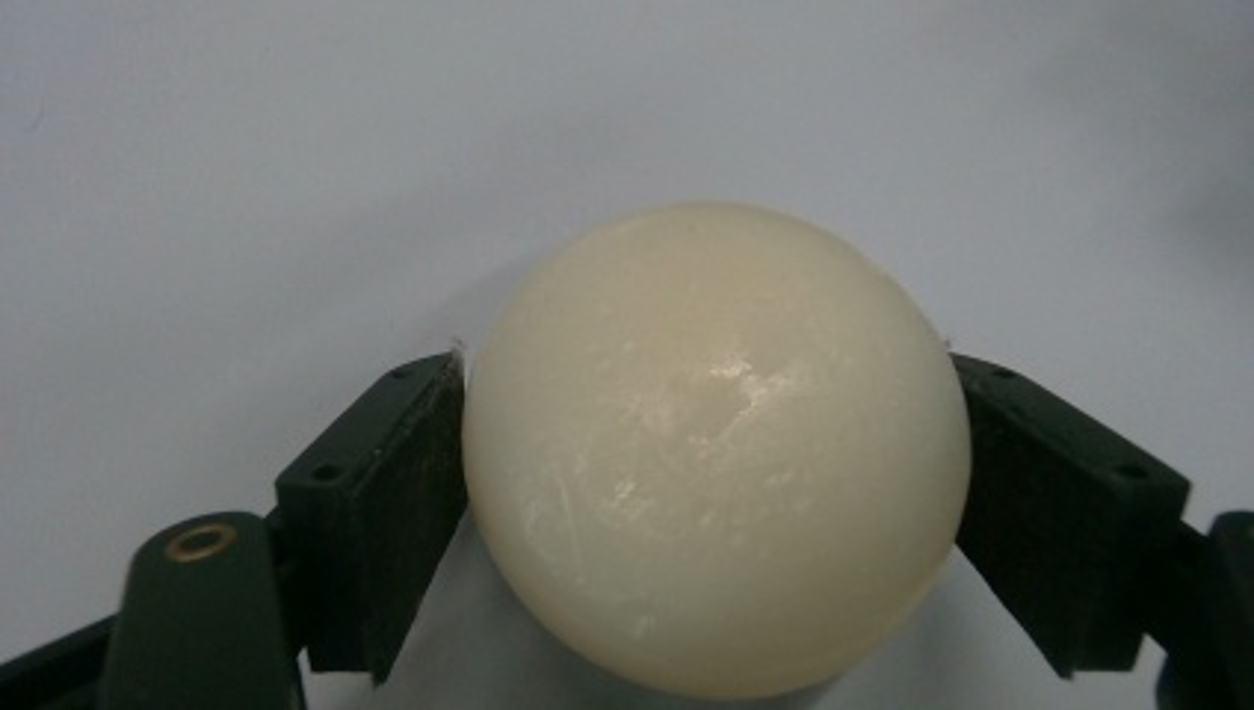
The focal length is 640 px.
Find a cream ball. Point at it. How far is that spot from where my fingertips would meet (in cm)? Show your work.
Where the fingertips would meet: pixel (682, 397), depth ≈ 11.4 cm
Cream ball: pixel (717, 436), depth ≈ 6.8 cm
Forward = object depth - fingertip depth = 6.8 - 11.4 = -4.6 cm
Right of the fingertips ≈ 0.0 cm
Down from the fingertips ≈ 0.1 cm
Total distance = sqrt(forward^2 + right^2 + down^2) = sqrt((-4.6)^2 + 0.0^2 + 0.1^2) = 4.6 cm
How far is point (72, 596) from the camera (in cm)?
9.7
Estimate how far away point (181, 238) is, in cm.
12.6
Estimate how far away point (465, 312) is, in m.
0.12
